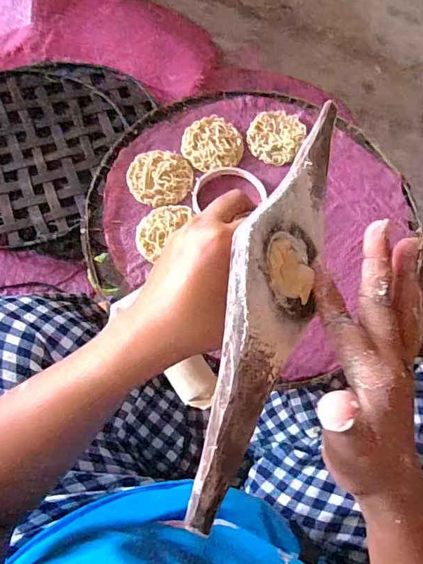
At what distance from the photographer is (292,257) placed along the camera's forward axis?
0.262m

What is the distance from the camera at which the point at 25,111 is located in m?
0.787

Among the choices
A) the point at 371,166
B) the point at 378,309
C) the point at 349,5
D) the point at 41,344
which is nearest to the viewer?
the point at 378,309

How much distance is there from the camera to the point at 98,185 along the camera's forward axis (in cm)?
51.6

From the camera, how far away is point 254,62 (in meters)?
0.920

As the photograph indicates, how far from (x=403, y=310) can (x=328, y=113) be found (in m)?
0.160

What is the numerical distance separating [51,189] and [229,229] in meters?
0.565

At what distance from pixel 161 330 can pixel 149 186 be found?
303mm

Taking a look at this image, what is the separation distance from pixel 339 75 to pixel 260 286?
83.3 cm

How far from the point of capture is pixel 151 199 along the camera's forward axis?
0.510 m

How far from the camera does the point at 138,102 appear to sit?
2.651ft

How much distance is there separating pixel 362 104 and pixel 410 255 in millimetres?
743

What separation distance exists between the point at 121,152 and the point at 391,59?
26.36 inches

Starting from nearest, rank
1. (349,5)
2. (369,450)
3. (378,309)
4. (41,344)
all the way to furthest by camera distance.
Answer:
(369,450) → (378,309) → (41,344) → (349,5)

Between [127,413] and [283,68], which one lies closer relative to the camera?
[127,413]

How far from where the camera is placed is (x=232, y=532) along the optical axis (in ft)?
1.093

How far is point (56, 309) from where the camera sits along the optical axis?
498mm

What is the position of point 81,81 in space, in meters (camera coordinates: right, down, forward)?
(-0.243, -0.373, 0.822)

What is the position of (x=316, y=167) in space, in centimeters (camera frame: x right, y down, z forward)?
(7.1, -7.8, 29.4)

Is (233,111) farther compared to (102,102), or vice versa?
(102,102)

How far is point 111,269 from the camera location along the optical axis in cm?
48.2

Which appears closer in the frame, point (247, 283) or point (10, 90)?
point (247, 283)

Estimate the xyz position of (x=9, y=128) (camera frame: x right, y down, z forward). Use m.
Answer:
(-0.352, -0.268, 0.770)
